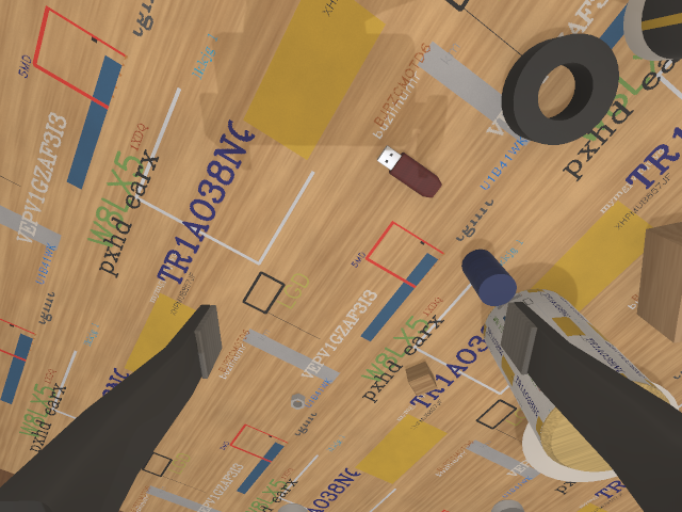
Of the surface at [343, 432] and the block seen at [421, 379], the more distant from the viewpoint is the surface at [343, 432].
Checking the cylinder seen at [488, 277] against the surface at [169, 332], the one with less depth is the cylinder seen at [488, 277].
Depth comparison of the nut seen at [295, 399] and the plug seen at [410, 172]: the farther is the nut.
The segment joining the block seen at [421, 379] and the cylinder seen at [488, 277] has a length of 4.7 inches.
